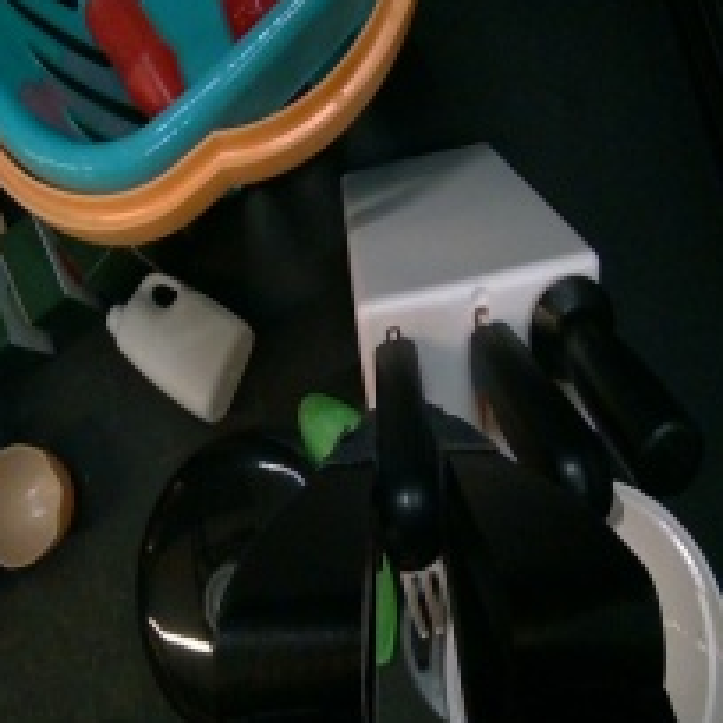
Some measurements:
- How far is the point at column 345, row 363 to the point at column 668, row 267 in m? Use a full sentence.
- From the point at column 345, row 363 to the point at column 668, row 267 it is 0.179 m.
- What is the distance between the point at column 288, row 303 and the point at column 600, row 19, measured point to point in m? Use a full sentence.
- Going straight from the point at column 288, row 303 to the point at column 600, row 19 covers 0.215 m.
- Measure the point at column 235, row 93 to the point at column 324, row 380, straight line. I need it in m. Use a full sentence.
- Between the point at column 235, row 93 and the point at column 324, row 380, the distance is 0.146 m.
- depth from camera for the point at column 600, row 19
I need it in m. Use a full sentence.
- The camera depth at the point at column 600, row 19 is 0.313 m.
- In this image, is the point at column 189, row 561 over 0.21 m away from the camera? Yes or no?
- yes
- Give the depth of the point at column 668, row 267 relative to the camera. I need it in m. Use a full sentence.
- Measured from the camera, the point at column 668, row 267 is 0.297 m away.
